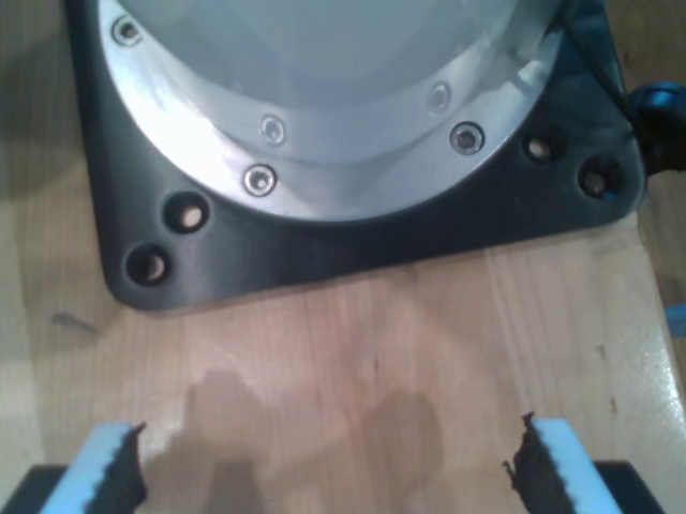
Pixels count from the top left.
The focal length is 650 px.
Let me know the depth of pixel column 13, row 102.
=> about 19.0 centimetres
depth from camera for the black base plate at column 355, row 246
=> about 16.4 centimetres
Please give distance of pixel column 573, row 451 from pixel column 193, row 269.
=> about 10.7 centimetres
